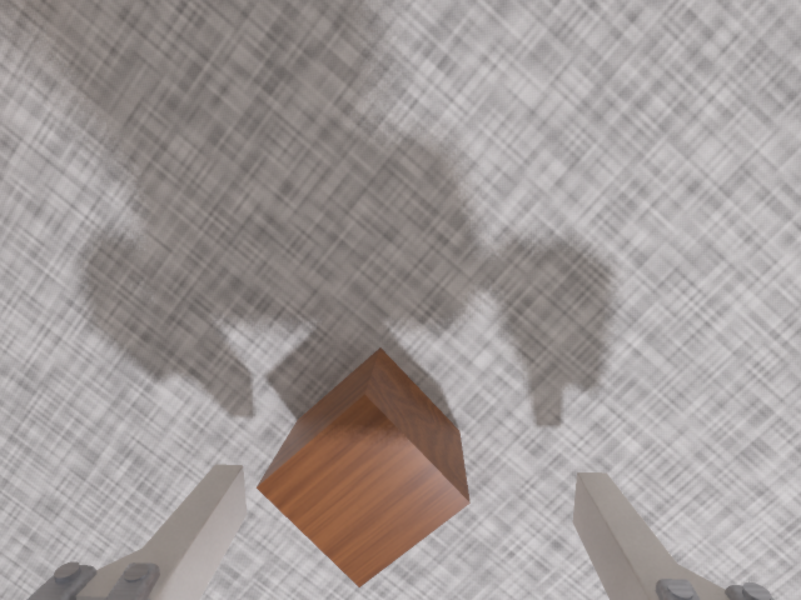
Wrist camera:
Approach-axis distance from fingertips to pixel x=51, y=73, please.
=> 1.6in
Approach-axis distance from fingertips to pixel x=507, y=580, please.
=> 1.4in
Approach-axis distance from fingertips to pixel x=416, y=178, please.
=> 1.5in
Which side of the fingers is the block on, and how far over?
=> Left 0.4in
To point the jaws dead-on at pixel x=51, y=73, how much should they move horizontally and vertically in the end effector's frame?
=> Left 4.9in, up 5.2in
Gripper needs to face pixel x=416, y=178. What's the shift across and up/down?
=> Right 0.1in, up 3.8in
